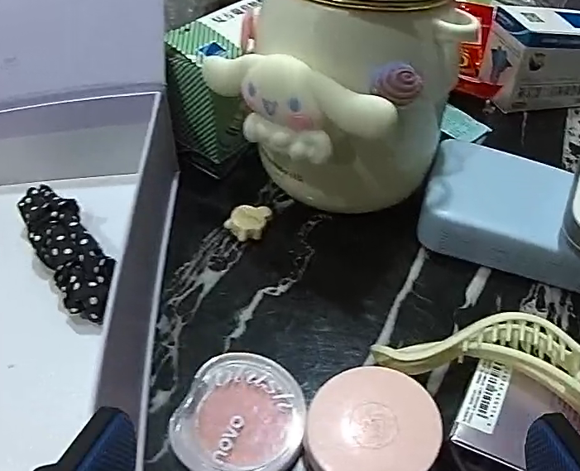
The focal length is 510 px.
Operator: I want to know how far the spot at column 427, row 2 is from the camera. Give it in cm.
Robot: ~18.4 cm
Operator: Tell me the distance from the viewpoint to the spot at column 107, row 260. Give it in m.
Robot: ~0.223 m
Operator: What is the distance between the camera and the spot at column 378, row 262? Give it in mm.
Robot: ~251 mm
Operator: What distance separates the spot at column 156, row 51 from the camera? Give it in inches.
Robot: ~9.6 in
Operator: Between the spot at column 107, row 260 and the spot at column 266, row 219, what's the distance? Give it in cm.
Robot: ~8.3 cm
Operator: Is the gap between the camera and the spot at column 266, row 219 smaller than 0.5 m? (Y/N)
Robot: Y
